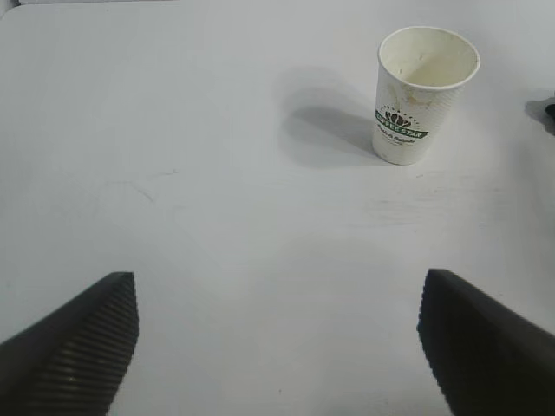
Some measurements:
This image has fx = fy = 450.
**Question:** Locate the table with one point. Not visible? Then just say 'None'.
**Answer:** (217,200)

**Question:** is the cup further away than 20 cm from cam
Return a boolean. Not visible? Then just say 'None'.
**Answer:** true

